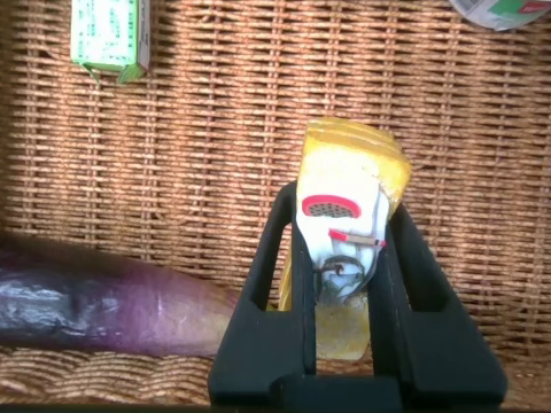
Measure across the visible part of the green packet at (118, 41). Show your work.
Physical size ≈ 3.2 cm
Opposite edges: (70, 41), (149, 41)
Apparent size = 149 - 70 = 79 px
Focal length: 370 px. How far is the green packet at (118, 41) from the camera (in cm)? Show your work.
Distance from the camera = focal length * physical size / apparent size = 370 * 3.2 / 79 = 15.0 cm
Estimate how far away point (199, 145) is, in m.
0.18
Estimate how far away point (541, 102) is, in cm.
18.4
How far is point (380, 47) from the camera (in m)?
0.18
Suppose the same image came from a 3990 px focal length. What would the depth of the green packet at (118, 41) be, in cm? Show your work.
Distance from the camera = focal length * physical size / apparent size = 3990 * 3.2 / 79 = 161.6 cm
